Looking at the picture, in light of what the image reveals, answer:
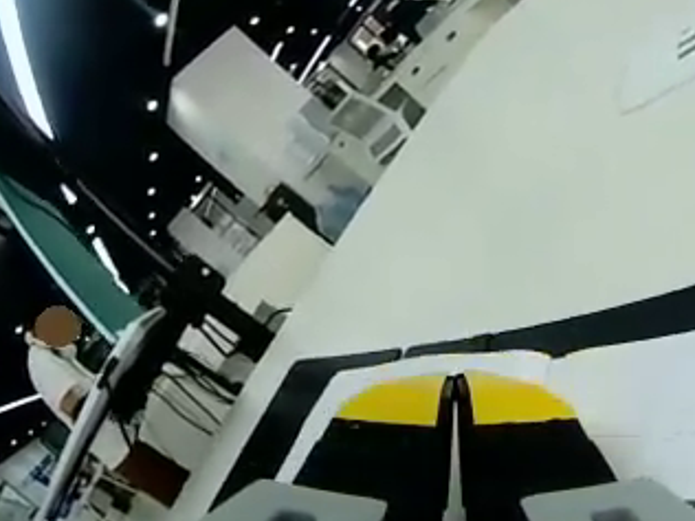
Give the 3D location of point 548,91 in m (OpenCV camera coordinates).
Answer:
(0.137, -0.115, 0.282)

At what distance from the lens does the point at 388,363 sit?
22.7cm

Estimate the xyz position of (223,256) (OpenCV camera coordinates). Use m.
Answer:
(-1.393, -0.012, 5.081)

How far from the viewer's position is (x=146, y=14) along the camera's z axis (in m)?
3.323

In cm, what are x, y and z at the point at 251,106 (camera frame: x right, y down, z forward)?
(-97.0, -144.2, 428.0)

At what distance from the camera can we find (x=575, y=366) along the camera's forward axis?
10.9cm

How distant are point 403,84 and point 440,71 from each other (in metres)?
0.323

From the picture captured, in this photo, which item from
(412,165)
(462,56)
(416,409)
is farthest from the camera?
(462,56)

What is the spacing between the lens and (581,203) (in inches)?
6.55

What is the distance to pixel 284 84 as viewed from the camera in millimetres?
4432

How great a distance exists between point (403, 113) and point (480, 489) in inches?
122.08

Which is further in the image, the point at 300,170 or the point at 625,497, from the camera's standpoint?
the point at 300,170

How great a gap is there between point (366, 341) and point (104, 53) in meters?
4.109

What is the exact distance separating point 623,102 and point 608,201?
6.9 centimetres

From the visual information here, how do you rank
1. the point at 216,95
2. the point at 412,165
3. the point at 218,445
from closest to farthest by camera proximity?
1. the point at 218,445
2. the point at 412,165
3. the point at 216,95

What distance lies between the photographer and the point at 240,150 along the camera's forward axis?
421.5 centimetres

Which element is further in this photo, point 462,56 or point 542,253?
point 462,56

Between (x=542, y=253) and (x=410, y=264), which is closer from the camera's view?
(x=542, y=253)

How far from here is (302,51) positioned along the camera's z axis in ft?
16.755

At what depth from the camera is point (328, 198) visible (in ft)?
13.748

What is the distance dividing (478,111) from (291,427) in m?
0.330

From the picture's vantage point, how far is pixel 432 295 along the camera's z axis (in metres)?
0.238
